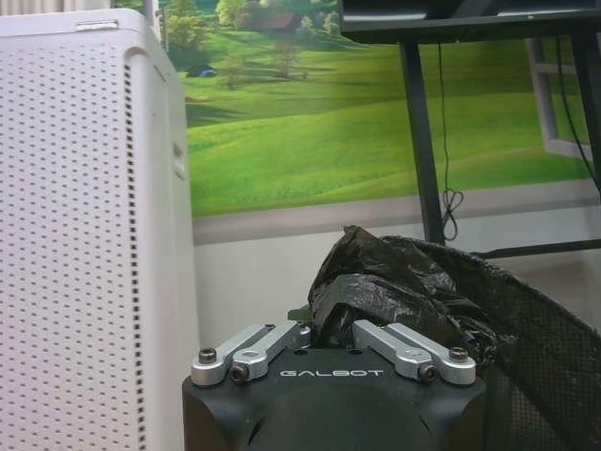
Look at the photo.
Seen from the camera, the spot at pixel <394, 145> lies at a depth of 1157mm.
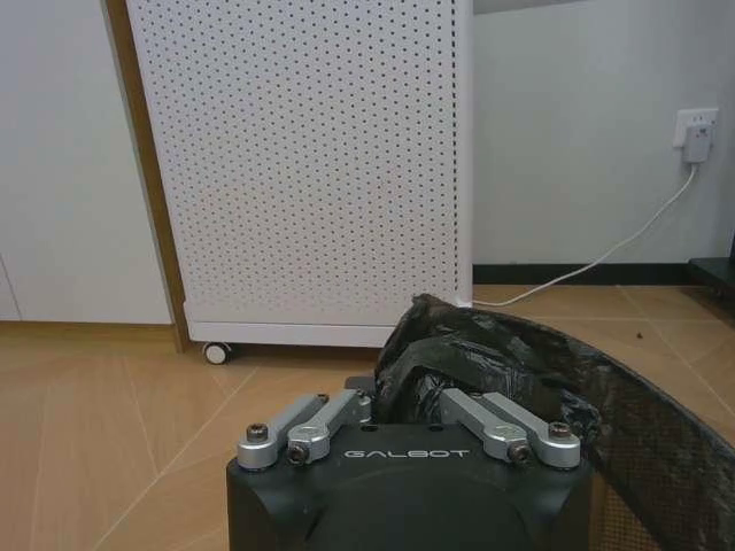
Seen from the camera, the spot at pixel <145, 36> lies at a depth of 737mm.
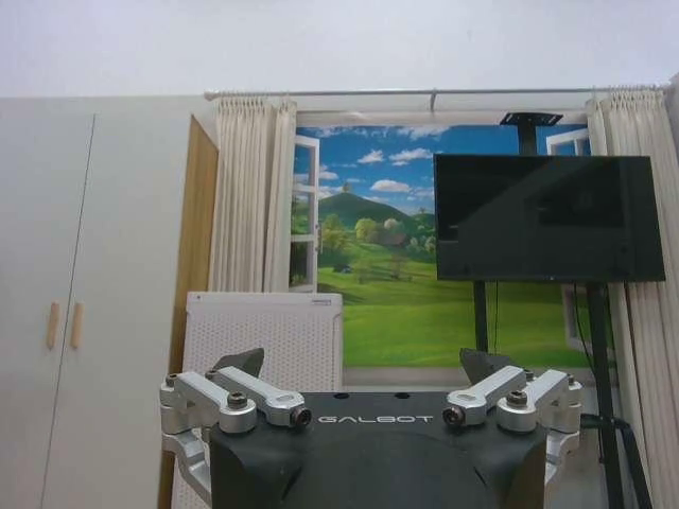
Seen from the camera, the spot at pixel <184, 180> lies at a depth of 1601mm.
